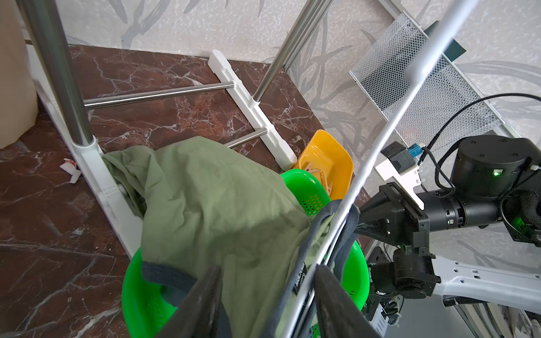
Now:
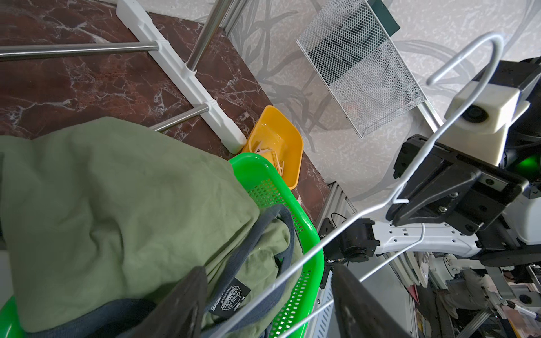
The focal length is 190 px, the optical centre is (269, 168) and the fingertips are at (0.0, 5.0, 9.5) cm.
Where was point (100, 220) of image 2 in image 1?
[190, 204]
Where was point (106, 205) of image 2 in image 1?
[194, 194]
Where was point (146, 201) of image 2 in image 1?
[218, 195]
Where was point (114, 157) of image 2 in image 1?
[201, 163]
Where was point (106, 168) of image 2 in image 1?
[196, 170]
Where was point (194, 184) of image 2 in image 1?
[252, 188]
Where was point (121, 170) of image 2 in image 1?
[205, 173]
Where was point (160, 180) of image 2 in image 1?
[228, 182]
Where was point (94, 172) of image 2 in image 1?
[189, 172]
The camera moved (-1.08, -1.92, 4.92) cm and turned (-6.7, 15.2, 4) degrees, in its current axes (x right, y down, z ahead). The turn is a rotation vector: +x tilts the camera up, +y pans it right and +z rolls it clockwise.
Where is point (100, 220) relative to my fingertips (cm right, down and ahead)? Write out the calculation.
Same point in image 1: (190, 204)
Lens distortion: small
Without the rotation = (190, 204) rotated by (6.7, -15.2, -4) degrees = (127, 193)
Parallax in x = 127 - 100 = 27 px
Pixels from centre = 127 - 269 = -142 px
Depth = (focal length × move right - pixels from centre × move ahead) / parallax = (190 × (-1.08) - (-142) × 4.92) / 27 = (-205.2 - (-698.64)) / 27 = 493.44 / 27 = 18.3 cm
Right of the camera ≈ -16.3 cm
Down from the camera ≈ 4.8 cm
Offset = (right, down, depth) - fingertips = (-16.3, 4.8, 18.3) - (0.0, 5.0, 9.5) = (-16.3, -0.2, 8.8) cm
Would the fingertips close on that exact spot? no
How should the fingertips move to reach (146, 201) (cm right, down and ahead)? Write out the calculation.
Same point in image 1: (218, 195)
Lens distortion: small
Without the rotation = (218, 195) rotated by (6.7, -15.2, -4) degrees = (161, 180)
Parallax in y = 180 - 201 = -21 px
Pixels from centre = 180 - 168 = 12 px
Depth = (focal length × move down - pixels from centre × move ahead) / parallax = (190 × (-1.92) - 12 × 4.92) / (-21) = (-364.8 - 59.04) / (-21) = -423.84 / (-21) = 20.2 cm
Right of the camera ≈ -13.1 cm
Down from the camera ≈ 3.3 cm
Offset = (right, down, depth) - fingertips = (-13.1, 3.3, 20.2) - (0.0, 5.0, 9.5) = (-13.1, -1.7, 10.7) cm
Would the fingertips close on that exact spot? no
